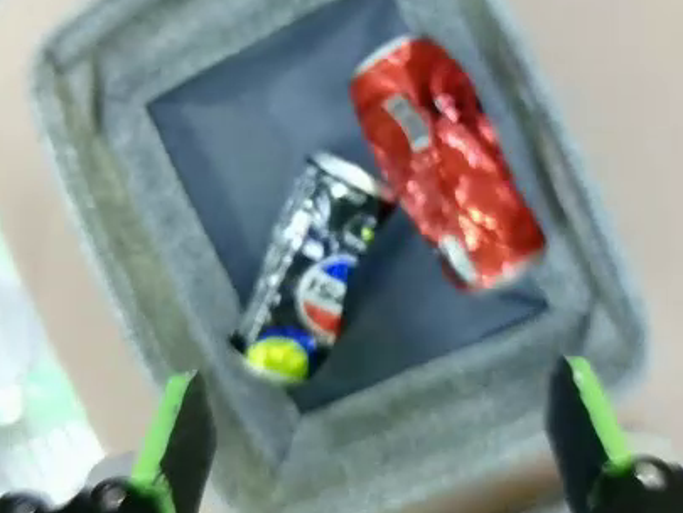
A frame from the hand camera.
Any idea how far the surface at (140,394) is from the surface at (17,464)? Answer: 29.6 centimetres
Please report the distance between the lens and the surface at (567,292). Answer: 31.7 centimetres
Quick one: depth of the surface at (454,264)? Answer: 28.7 centimetres
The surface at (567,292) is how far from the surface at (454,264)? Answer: 7.6 centimetres
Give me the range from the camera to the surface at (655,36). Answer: 31.0 centimetres
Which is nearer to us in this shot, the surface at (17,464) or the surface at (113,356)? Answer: The surface at (113,356)
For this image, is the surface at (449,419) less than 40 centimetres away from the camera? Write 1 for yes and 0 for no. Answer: 1
